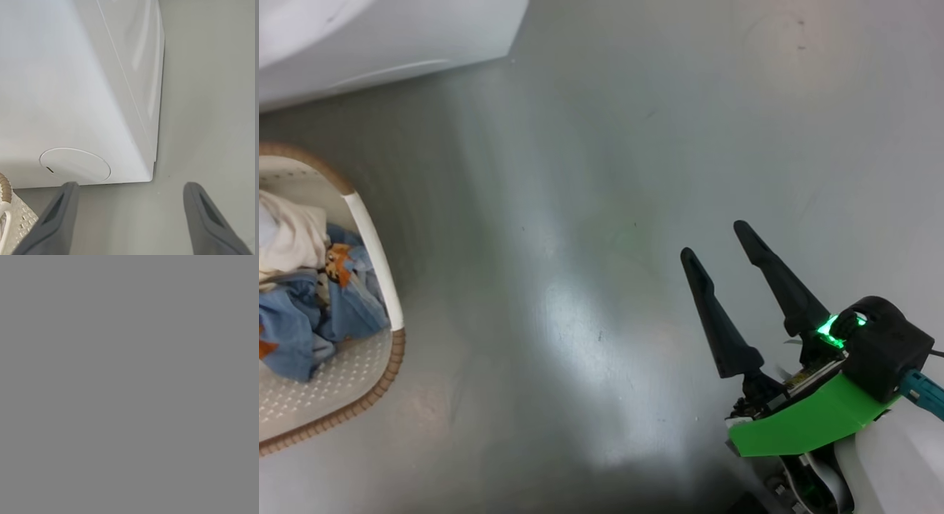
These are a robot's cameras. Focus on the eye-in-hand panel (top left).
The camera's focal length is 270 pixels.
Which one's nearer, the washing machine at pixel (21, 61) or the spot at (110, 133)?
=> The washing machine at pixel (21, 61)
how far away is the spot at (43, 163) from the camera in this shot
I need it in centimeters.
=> Roughly 39.3 cm
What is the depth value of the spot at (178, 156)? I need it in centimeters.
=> Roughly 44.3 cm
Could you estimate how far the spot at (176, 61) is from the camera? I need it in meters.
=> Roughly 0.609 m
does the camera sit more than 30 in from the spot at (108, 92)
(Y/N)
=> N
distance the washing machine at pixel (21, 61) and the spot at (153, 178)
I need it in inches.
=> Roughly 10.7 in
